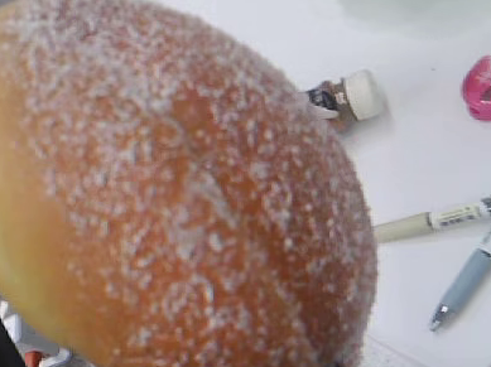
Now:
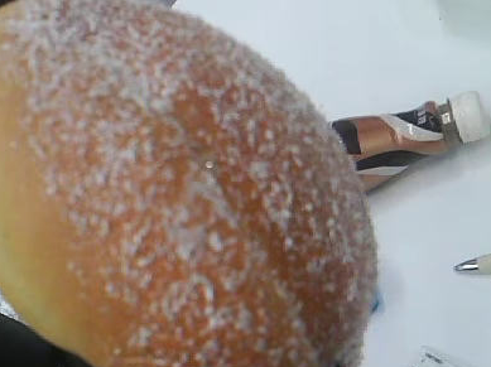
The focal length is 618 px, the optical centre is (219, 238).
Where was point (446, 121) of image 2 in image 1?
[340, 100]
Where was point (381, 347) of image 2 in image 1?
hidden
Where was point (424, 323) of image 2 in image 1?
hidden
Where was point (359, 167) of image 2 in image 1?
hidden
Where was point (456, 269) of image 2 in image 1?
hidden
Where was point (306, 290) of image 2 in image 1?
moved
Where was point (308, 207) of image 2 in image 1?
moved
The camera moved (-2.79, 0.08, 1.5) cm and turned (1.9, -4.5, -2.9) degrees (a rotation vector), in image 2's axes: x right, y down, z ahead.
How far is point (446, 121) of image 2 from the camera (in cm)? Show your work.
Match in image 1: (340, 100)
Lens distortion: small
With the camera's turn undone = (340, 100) rotated by (-1.9, 4.5, 2.9) degrees = (397, 127)
Parallax in x = 397 - 446 = -49 px
Pixels from centre = 397 - 219 = 178 px
Depth = (focal length * move right - pixels from centre * move ahead) / parallax = (618 * (-2.79) - 178 * 1.5) / (-49) = (-1724.22 - 267) / (-49) = -1991.22 / (-49) = 40.6 cm
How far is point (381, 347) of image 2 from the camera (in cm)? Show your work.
Match in image 1: hidden, so can't triangulate
Estimated depth ≈ 41.3 cm
